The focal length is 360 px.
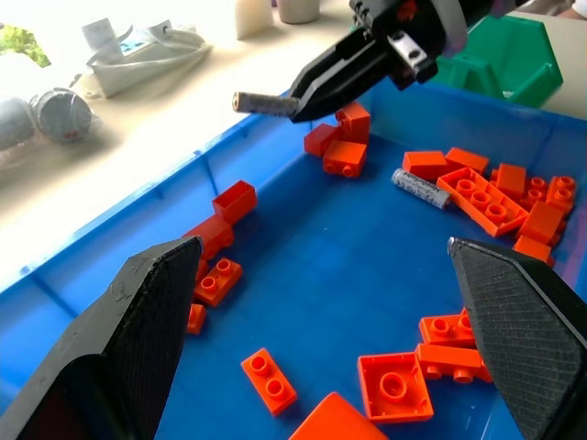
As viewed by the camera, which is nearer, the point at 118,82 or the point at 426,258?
the point at 426,258

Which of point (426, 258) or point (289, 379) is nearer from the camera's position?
point (289, 379)

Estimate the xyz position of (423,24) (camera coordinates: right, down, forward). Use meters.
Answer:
(0.070, -0.109, 0.195)

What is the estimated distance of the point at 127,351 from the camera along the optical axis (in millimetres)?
61

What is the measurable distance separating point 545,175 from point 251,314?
23.2 centimetres

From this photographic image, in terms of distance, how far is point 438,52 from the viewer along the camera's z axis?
211 mm

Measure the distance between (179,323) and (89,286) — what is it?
0.14 meters

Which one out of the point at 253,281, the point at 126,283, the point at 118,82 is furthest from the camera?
the point at 118,82

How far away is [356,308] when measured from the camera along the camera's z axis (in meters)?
0.21

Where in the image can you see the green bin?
[500,54]

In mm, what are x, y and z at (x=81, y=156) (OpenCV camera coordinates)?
(-201, -65, 342)

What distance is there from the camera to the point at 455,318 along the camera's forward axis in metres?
0.19

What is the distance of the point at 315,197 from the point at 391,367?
0.14 m

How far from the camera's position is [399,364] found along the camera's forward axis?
6.95 inches

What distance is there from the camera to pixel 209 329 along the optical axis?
20.5 cm

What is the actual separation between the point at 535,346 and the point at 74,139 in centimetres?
39.9

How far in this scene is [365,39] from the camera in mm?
231

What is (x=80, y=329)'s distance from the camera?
0.199 ft
